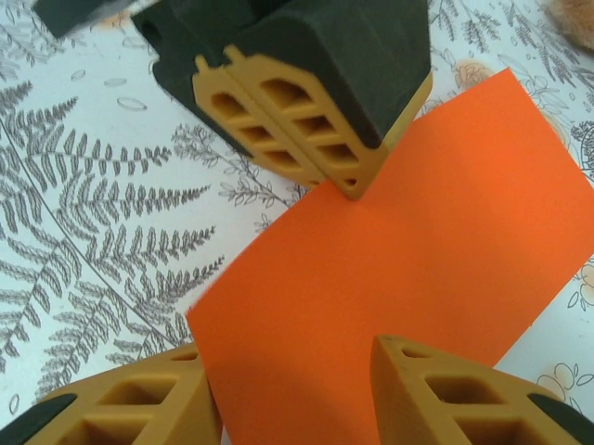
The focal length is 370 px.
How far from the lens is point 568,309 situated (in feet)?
0.528

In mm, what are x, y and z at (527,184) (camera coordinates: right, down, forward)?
(101, -16, 159)

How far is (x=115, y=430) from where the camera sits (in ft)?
0.197

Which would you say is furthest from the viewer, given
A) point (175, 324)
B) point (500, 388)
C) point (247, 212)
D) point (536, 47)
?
point (536, 47)

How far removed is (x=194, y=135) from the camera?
15.7 cm

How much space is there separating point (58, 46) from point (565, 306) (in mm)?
253

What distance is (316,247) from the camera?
11.2 centimetres

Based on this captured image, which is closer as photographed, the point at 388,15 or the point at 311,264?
the point at 388,15

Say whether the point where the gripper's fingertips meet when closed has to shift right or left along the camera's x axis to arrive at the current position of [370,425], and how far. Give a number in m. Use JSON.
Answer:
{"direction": "right", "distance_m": 0.022}

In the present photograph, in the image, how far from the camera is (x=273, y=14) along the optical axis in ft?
0.207

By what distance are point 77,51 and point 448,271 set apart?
0.595 ft

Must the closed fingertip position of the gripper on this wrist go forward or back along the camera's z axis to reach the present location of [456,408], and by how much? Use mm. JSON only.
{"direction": "back", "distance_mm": 33}

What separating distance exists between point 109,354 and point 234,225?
62 mm

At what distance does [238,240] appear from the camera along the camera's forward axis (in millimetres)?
144

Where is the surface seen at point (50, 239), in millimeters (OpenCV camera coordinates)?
(-89, 6, 131)

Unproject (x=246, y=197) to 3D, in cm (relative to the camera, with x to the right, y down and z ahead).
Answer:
(-2.1, -1.0, 15.1)

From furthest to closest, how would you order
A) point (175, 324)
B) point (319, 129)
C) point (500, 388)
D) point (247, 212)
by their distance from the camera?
point (247, 212) > point (175, 324) > point (319, 129) > point (500, 388)

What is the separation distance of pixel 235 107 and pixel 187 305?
7.3cm

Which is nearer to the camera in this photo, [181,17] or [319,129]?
[181,17]

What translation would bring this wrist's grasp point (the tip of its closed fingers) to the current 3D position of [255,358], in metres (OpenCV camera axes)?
(-0.013, 0.005, 0.011)

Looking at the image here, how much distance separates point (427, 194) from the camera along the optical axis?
135 millimetres

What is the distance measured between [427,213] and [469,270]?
0.027 metres

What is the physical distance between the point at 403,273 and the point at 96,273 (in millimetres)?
107

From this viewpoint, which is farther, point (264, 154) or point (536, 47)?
point (536, 47)

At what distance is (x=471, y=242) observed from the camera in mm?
139

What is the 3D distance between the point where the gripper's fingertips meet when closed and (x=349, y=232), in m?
0.042

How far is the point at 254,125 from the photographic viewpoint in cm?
9.8
